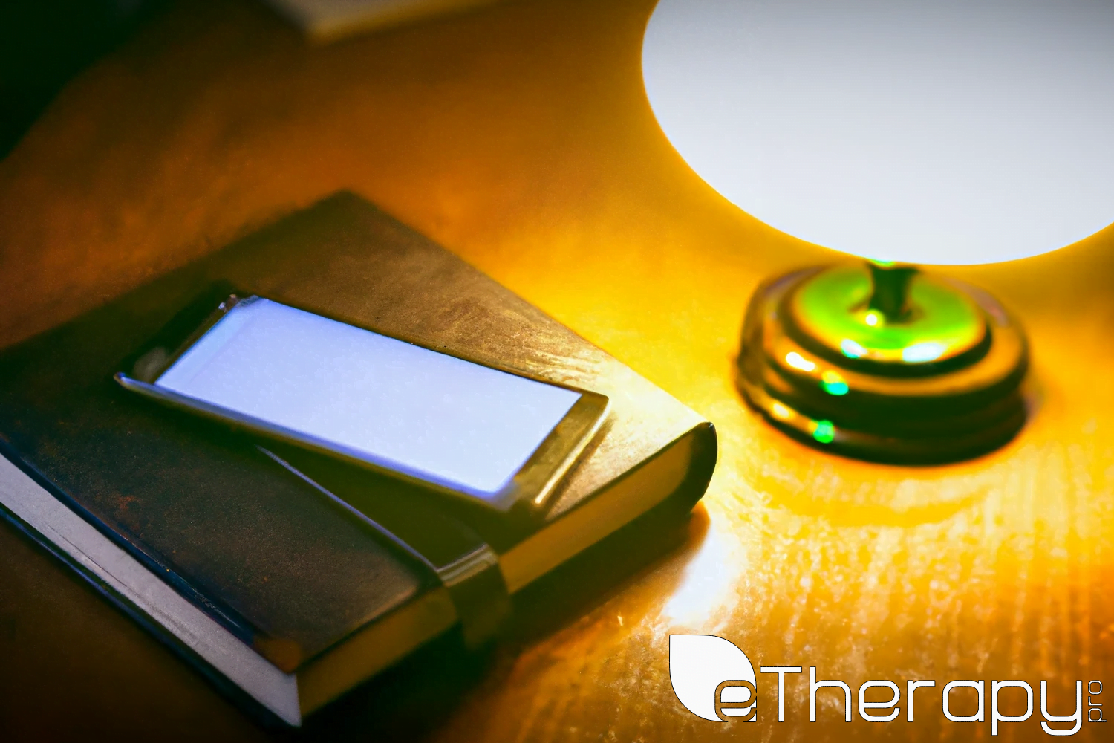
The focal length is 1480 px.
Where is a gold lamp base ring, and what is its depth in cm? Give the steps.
Location: (884, 365)
Edges: (743, 338), (1020, 386)
Size in pixels = √((1020 - 743)² + (386 - 338)²) = 281 px
Actual size ≈ 9.5 cm
Distance = focal length · actual size / size in pixels = 1480 · 9.5 / 281 = 50.0 cm
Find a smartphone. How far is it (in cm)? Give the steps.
Location: (372, 401)
Edges: (145, 348), (583, 448)
Size in pixels = √((583 - 145)² + (448 - 348)²) = 449 px
Actual size ≈ 13.7 cm
Distance = focal length · actual size / size in pixels = 1480 · 13.7 / 449 = 45.2 cm
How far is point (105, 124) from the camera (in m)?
0.66
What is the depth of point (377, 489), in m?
0.43
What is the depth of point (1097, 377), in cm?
52.2
